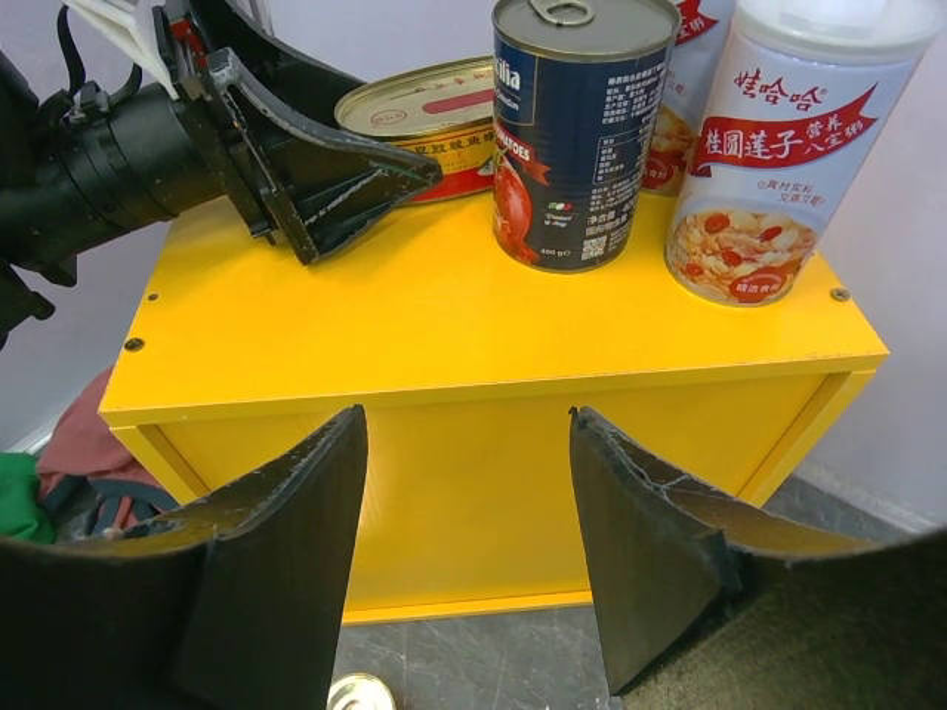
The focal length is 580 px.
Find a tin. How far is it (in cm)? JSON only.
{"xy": [814, 74], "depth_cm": 18.9}
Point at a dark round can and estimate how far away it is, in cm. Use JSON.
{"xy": [580, 65], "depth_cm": 21.0}
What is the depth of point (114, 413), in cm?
24.3
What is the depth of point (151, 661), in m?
0.06
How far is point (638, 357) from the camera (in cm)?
25.4
